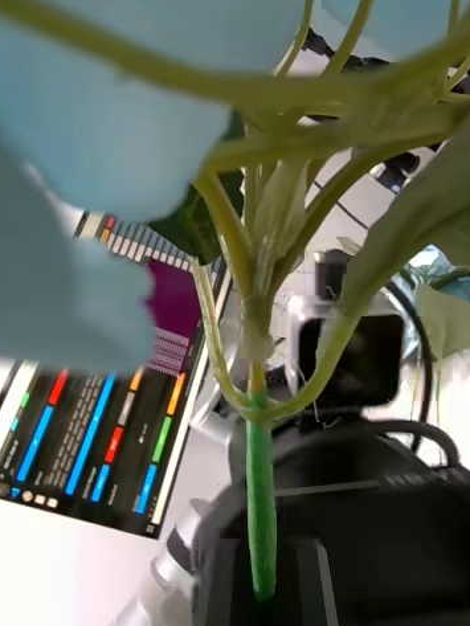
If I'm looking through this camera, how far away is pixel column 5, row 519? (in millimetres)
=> 2179 mm
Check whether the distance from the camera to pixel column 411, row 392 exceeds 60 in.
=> no
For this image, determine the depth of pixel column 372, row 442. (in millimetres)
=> 212 mm
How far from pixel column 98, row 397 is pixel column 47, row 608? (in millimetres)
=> 1151 mm
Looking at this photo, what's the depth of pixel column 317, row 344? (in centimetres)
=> 19.7 cm
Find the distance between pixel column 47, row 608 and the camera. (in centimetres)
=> 227.3 cm
